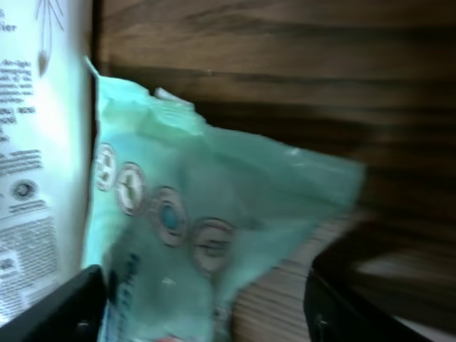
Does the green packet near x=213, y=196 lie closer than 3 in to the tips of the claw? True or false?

true

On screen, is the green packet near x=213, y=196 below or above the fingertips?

above

